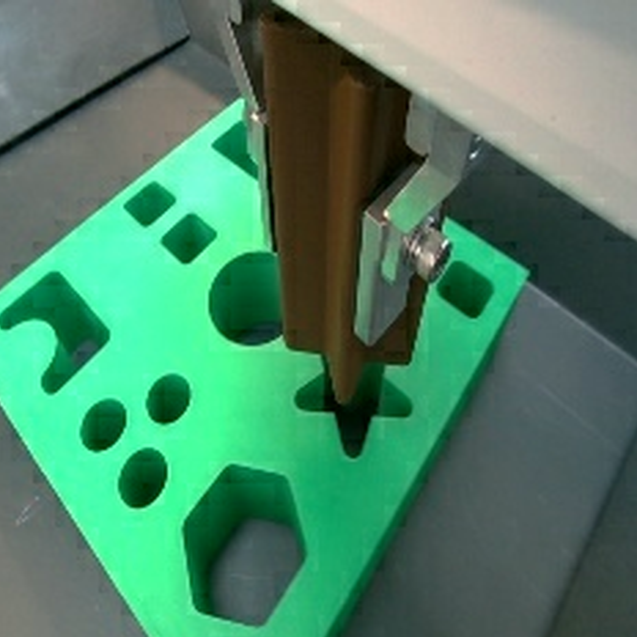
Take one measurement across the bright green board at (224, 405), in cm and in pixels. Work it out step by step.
Real span ≈ 23.6 cm
Endpoints: (9, 285), (405, 506)
Span in the image = sqrt((405 - 9)^2 + (506 - 285)^2) = 453 px
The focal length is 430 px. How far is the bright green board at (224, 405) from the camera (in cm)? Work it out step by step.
Distance = focal length * real span / span in the image = 430 * 23.6 / 453 = 22.4 cm
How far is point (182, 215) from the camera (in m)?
0.27
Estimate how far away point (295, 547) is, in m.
0.22
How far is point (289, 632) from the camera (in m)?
0.16
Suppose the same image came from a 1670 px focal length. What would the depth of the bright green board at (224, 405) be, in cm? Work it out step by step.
Distance = focal length * real span / span in the image = 1670 * 23.6 / 453 = 87.0 cm
